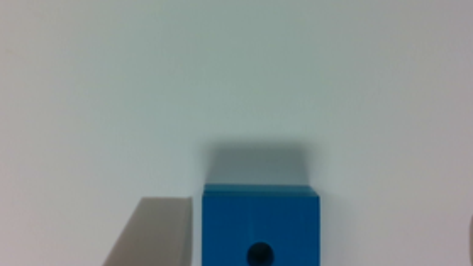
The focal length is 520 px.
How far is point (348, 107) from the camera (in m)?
0.329
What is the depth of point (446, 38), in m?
0.328
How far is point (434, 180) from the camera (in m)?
0.330
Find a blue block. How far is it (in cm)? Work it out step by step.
Pixel: (261, 229)
Endpoints: (202, 233), (319, 233)
Span in pixels = 319 - 202 = 117 px
True span ≈ 6.7 cm
Depth = focal length × true span / span in pixels = 520 × 6.7 / 117 = 29.8 cm
